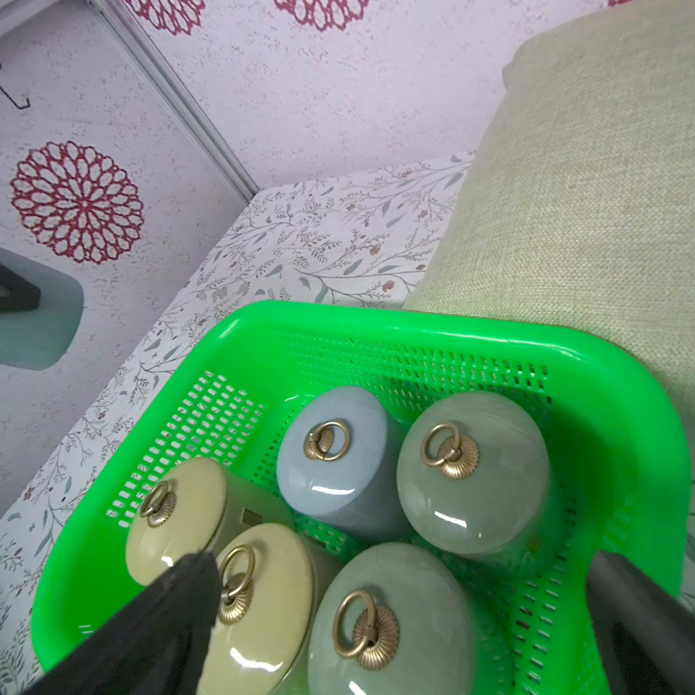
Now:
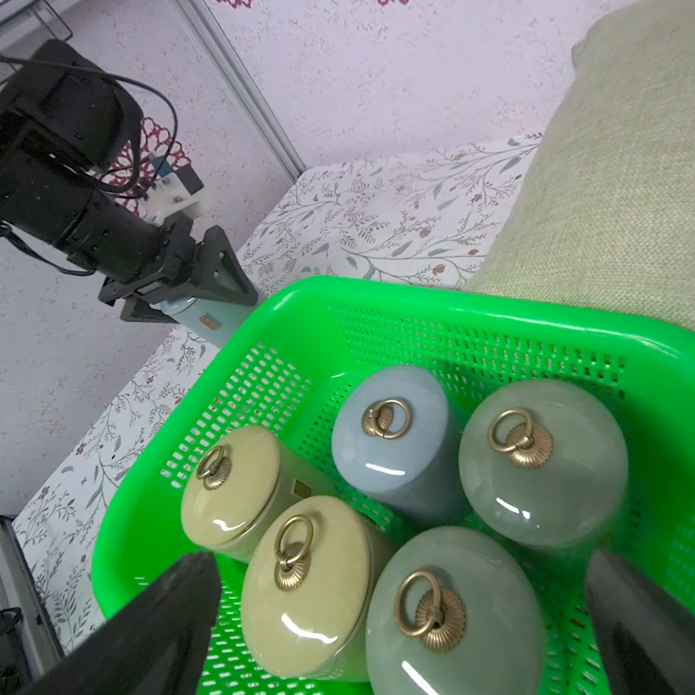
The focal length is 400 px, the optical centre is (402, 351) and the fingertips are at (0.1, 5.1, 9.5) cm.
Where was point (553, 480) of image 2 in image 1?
[483, 488]
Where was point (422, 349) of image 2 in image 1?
[368, 367]
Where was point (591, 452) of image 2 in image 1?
[518, 458]
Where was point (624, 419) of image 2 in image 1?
[551, 423]
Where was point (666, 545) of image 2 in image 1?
[598, 540]
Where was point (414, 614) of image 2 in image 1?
[351, 634]
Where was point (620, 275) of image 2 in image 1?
[535, 289]
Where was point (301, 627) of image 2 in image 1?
[246, 658]
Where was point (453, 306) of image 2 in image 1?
[392, 325]
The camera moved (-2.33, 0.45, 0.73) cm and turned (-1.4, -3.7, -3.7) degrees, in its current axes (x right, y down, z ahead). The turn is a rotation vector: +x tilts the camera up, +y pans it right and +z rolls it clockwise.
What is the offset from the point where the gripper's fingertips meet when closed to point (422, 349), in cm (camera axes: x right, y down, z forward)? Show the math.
Match in image 1: (368, 367)
Lens distortion: small
Corrected for the turn = (368, 367) rotated by (1.4, 3.7, 3.7) degrees = (393, 356)
Shift in x = 393 - 422 = -29 px
Pixels from centre = 393 - 402 = -9 px
Depth = (focal length × move right - pixels from centre × move ahead) / shift = (400 × (-2.33) - (-9) × 0.73) / (-29) = (-932 - (-6.57)) / (-29) = -925.43 / (-29) = 31.9 cm
Right of the camera = (x - centre x) × depth / focal length = (422 - 402) × 31.9 / 400 = 1.6 cm
Down from the camera = (y - centre y) × depth / focal length = (349 - 351) × 31.9 / 400 = -0.2 cm
From the fingertips = (right, down, depth) - fingertips = (1.6, -0.2, 31.9) - (0.1, 5.1, 9.5) = (1.5, -5.3, 22.4) cm
Between the fingers? no
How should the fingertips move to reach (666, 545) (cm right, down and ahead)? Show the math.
Match in image 1: (598, 540)
Lens distortion: small
Corrected for the turn = (598, 540) rotated by (1.4, 3.7, 3.7) degrees = (616, 548)
Shift in x = 616 - 666 = -50 px
Pixels from centre = 616 - 402 = 214 px
Depth = (focal length × move right - pixels from centre × move ahead) / shift = (400 × (-2.33) - 214 × 0.73) / (-50) = (-932 - 156.22) / (-50) = -1088.22 / (-50) = 21.8 cm
Right of the camera ≈ 14.4 cm
Down from the camera ≈ 9.9 cm
From the fingertips = (right, down, depth) - fingertips = (14.4, 9.9, 21.8) - (0.1, 5.1, 9.5) = (14.3, 4.8, 12.3) cm
Between the fingers? no
